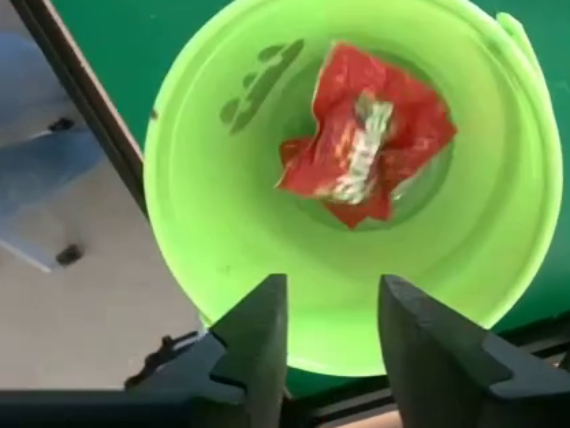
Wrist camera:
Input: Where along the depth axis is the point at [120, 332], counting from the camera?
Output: Roughly 142.6 cm.
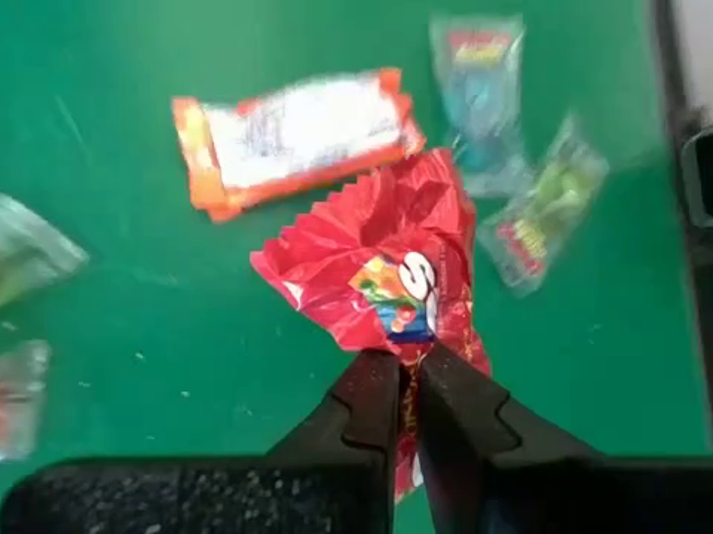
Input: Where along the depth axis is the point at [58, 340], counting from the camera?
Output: Roughly 15.4 cm.
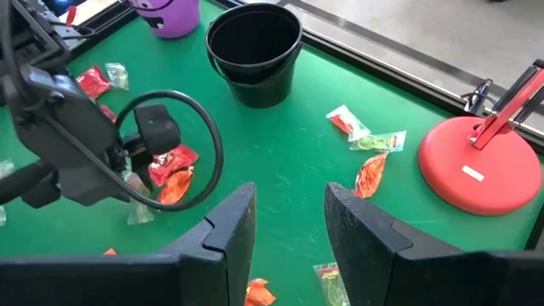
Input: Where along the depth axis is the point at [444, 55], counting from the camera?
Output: Roughly 162.4 cm.
